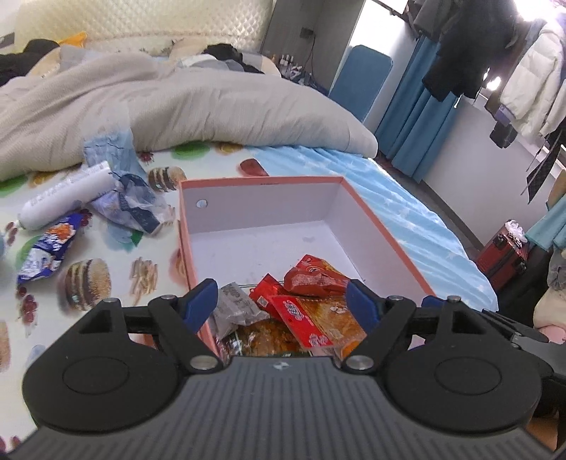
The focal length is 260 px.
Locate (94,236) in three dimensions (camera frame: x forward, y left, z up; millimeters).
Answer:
(382, 333, -26)

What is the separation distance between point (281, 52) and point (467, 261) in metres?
1.89

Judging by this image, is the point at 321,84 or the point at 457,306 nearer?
the point at 457,306

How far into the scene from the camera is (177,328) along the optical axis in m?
0.07

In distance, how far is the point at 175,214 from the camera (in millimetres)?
477

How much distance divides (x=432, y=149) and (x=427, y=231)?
166.4cm

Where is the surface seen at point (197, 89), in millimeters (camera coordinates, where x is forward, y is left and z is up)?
(613, 226, 351)

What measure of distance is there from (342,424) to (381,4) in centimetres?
210.8

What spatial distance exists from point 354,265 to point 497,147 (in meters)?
1.91

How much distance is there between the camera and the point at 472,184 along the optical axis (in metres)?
1.76

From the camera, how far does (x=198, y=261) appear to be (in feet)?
1.37

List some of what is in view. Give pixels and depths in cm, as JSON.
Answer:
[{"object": "white tube-shaped pack", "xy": [67, 195], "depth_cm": 35.7}, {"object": "food-printed sheet", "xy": [88, 280], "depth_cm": 32.6}, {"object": "grey packet", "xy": [235, 308], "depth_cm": 32.9}, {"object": "crumpled blue wrapper", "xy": [131, 205], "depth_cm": 40.6}, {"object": "box", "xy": [373, 219], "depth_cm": 43.9}, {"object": "grey duvet", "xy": [159, 106], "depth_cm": 54.9}]

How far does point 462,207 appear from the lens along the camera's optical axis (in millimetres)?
1882

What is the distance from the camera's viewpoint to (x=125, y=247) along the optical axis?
39.1 centimetres

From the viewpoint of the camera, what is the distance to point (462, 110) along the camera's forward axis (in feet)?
5.41

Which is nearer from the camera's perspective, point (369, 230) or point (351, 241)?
point (369, 230)

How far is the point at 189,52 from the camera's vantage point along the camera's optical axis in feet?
4.05

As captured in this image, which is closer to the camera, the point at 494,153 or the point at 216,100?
the point at 216,100
